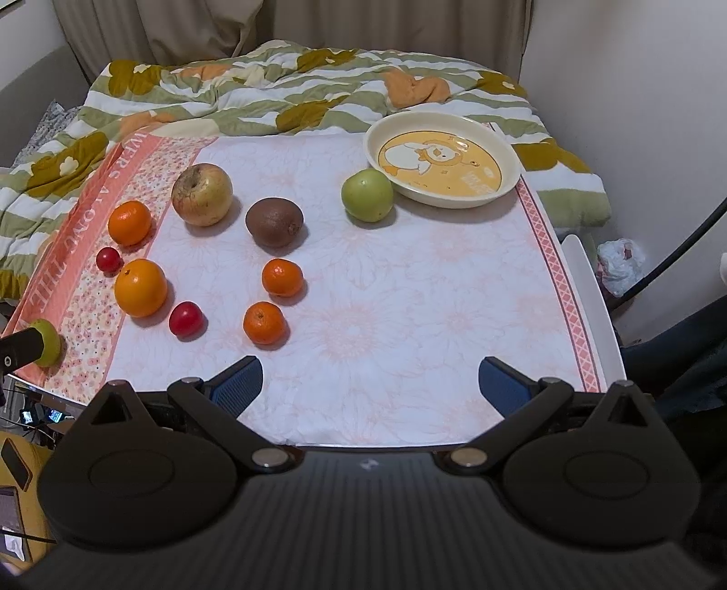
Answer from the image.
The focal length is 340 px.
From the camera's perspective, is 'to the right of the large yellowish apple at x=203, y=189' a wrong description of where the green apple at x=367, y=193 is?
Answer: no
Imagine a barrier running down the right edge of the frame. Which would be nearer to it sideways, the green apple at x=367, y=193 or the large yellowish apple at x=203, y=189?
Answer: the green apple
